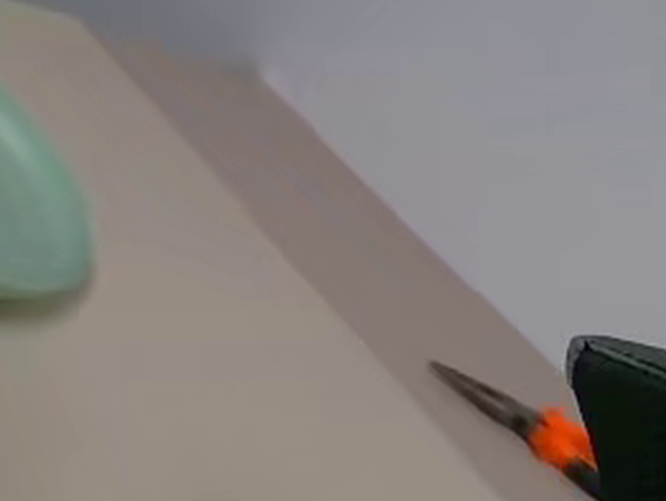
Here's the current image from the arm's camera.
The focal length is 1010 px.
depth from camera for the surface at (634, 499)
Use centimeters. 9.6 cm.
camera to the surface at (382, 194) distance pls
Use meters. 0.815 m.
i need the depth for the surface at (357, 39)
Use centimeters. 83.4 cm.
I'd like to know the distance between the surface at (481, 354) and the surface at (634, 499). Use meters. 0.605 m.
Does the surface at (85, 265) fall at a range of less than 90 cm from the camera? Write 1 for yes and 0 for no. 1
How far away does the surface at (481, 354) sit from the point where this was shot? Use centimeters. 69.5 cm.
